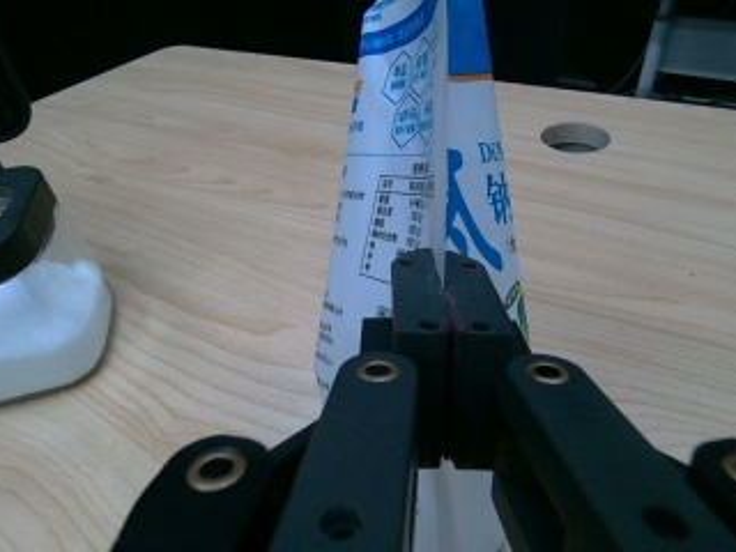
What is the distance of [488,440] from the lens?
0.263 feet

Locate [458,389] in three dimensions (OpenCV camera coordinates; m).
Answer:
(0.015, 0.018, 0.079)

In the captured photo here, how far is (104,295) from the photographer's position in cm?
26.3

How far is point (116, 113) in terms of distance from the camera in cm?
50.6

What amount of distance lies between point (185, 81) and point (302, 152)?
0.806 feet

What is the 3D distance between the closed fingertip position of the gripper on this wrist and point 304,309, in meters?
0.158

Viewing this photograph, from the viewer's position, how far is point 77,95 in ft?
1.834

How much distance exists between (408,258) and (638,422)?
141 mm

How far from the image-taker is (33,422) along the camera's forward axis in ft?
0.754

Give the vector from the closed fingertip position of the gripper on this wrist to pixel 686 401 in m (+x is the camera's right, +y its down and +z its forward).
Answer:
(0.114, 0.044, 0.082)

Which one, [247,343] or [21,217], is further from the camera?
[247,343]

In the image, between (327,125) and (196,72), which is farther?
(196,72)

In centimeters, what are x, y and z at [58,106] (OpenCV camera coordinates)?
(-32.6, -17.9, 54.1)

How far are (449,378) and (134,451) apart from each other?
0.585ft

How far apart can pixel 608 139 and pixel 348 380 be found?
0.355 meters

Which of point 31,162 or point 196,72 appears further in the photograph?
point 196,72

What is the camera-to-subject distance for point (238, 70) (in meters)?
0.560

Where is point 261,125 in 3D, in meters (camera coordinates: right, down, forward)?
(-0.093, -0.133, 0.444)

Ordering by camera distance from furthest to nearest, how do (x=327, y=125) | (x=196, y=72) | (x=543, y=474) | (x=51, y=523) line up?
(x=196, y=72), (x=327, y=125), (x=51, y=523), (x=543, y=474)

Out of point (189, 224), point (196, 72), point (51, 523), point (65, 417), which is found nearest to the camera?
point (51, 523)

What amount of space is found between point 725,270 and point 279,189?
27.5 centimetres

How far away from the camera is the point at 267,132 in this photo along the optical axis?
43.2 cm

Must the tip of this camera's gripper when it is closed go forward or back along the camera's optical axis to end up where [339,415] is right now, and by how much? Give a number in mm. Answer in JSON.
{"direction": "back", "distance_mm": 48}

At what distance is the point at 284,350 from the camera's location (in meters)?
0.243

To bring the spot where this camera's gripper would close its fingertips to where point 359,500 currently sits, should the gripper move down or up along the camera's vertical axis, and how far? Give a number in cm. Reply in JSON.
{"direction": "down", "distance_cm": 1.6}

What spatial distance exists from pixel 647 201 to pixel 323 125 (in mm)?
259

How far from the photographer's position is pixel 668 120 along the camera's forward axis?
0.365 m
